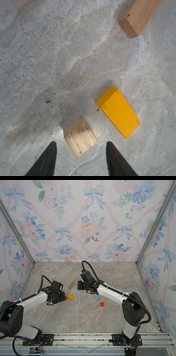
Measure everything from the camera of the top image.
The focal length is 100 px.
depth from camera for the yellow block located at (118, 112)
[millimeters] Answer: 115
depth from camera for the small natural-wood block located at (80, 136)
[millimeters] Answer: 107
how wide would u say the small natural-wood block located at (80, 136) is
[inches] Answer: 1.1
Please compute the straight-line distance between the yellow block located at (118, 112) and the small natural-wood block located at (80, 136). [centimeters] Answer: 5.0
